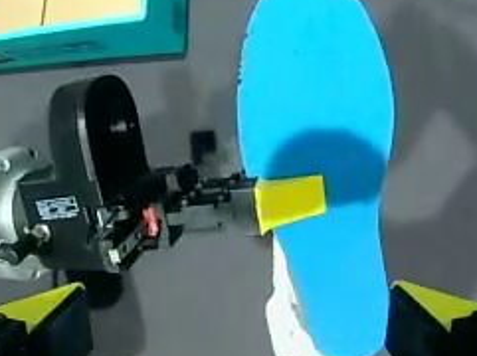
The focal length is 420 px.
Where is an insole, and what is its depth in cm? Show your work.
Location: (321, 161)
Edges: (244, 167), (386, 167)
Apparent span = 386 - 244 = 142 px
True span ≈ 8.1 cm
Depth = focal length × true span / apparent span = 420 × 8.1 / 142 = 24.0 cm
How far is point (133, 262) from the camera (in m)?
0.201
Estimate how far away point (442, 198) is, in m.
0.461
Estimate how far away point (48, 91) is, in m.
0.550
